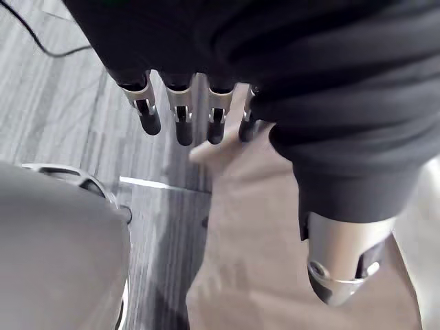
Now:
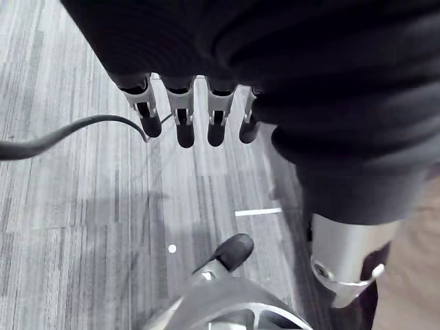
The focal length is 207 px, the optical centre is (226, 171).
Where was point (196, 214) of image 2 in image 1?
[75, 168]
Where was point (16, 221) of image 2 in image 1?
out of view
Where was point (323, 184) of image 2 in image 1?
on the gripper
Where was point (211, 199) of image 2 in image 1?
[97, 157]
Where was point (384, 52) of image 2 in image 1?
on the gripper
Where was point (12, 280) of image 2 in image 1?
out of view
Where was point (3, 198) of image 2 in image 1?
out of view
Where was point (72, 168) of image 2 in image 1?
out of view
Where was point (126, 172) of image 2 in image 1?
[6, 103]
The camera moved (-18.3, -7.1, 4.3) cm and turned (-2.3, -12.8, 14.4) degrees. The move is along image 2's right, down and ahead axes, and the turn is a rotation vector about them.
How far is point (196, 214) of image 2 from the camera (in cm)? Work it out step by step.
In image 1: (75, 168)
Lens distortion: small
With the camera's turn undone = (75, 168) rotated by (2.3, 12.8, -14.4) degrees = (139, 188)
Disparity in x = 139 − 196 = -57 px
Pixels from centre = 139 − 226 = -87 px
Depth = (focal length × move right − pixels from centre × move ahead) / disparity = (207 × (-18.3) − (-87) × 4.3) / (-57) = (-3788.1 − (-374.1)) / (-57) = -3414 / (-57) = 59.9 cm
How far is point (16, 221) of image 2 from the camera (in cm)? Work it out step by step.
In image 1: out of view, so can't triangulate
Estimated depth ≈ 55.0 cm
